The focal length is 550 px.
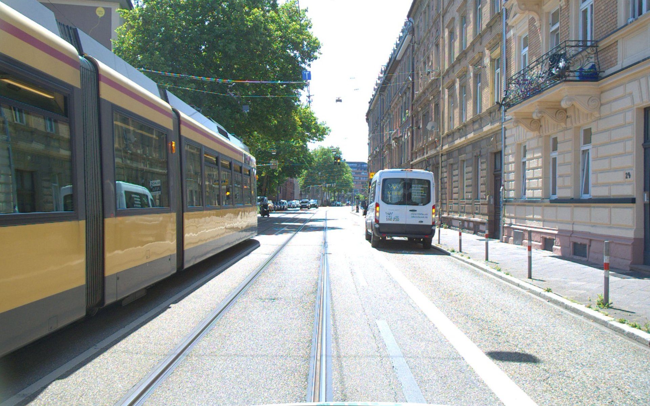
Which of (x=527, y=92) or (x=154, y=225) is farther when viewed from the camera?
(x=527, y=92)

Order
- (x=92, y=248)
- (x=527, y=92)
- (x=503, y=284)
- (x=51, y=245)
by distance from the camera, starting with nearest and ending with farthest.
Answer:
(x=51, y=245)
(x=92, y=248)
(x=503, y=284)
(x=527, y=92)

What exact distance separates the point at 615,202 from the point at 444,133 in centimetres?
1815

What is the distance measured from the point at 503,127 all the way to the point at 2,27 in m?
18.3

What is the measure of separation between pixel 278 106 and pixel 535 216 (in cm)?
2193

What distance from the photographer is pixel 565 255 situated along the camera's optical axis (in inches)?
589

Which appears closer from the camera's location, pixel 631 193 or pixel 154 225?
pixel 154 225

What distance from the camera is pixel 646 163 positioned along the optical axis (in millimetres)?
11740

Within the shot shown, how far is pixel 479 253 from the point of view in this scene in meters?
16.1

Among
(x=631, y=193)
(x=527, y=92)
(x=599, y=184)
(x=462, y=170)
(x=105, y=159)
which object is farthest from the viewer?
(x=462, y=170)

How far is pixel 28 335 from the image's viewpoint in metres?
4.54

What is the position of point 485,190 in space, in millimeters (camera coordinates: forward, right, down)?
(22731, 6468, -377)

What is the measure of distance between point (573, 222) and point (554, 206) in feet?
4.49

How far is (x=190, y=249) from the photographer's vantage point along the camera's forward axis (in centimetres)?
1008

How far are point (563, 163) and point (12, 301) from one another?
14423 mm

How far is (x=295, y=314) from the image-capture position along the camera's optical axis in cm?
742

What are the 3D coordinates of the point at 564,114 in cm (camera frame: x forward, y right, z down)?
(1509, 647, -224)

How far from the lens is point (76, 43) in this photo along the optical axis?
5.99 m

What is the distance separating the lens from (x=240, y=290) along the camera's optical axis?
938cm

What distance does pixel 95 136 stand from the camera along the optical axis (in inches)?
236

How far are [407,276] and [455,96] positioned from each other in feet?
61.5

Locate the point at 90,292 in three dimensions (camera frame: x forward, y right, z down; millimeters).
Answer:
(5795, -2537, 935)

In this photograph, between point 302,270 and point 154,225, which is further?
point 302,270
